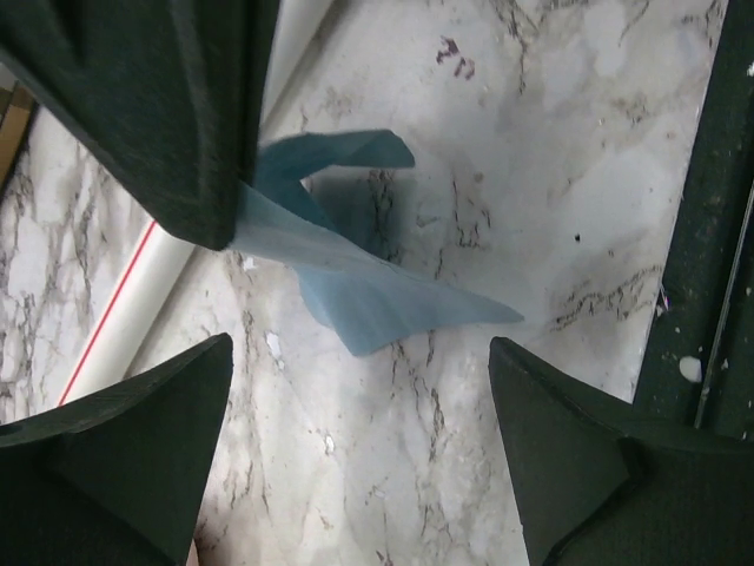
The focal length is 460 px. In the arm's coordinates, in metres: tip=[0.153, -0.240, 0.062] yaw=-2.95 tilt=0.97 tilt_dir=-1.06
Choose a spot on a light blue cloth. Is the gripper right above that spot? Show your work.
Light blue cloth: pixel (372, 301)
Where the gripper would land: (413, 336)
Error right in the picture ≈ -0.018 m
Error up in the picture ≈ 0.015 m
Picture right, in the arm's axes = (cos(yaw), sin(yaw)) = (cos(-2.95), sin(-2.95)) = (-0.982, -0.190)
Picture up, in the arm's axes = (-sin(yaw), cos(yaw)) = (0.190, -0.982)
Move = error right × picture right + error up × picture up = -0.018 × (-0.982, -0.190) + 0.015 × (0.190, -0.982) = (0.021, -0.011) m
Goal = tip + move = (0.153, -0.240) + (0.021, -0.011) = (0.174, -0.251) m
Distance to move = √(0.021² + (-0.011)²) = 0.024 m
Lined up (within 0.02 m)? 0.024 ≥ 0.02, so no
